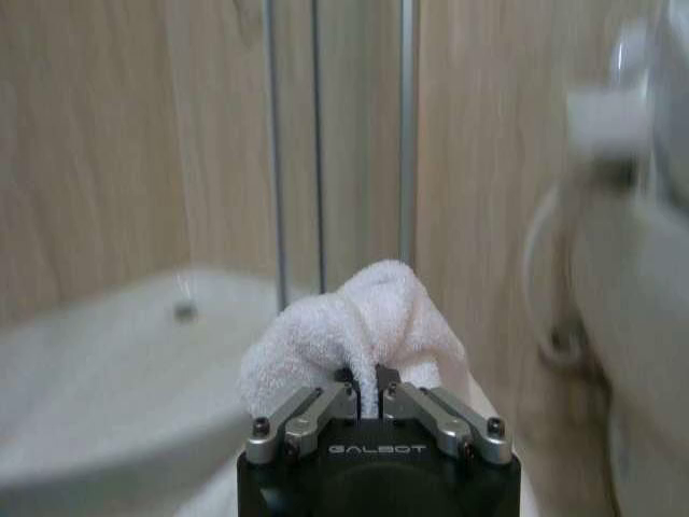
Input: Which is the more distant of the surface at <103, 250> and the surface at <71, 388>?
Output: surface at <103, 250>
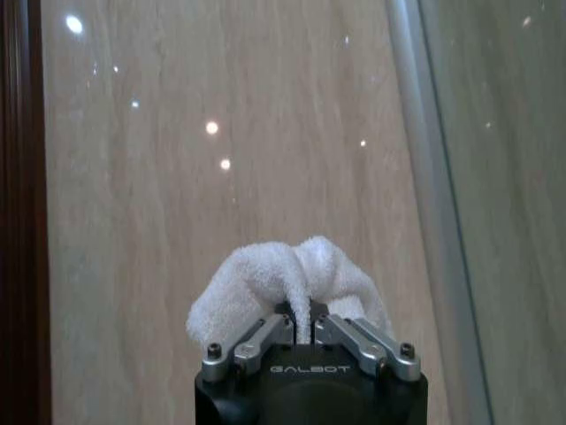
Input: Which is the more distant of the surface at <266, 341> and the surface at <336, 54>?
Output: surface at <336, 54>
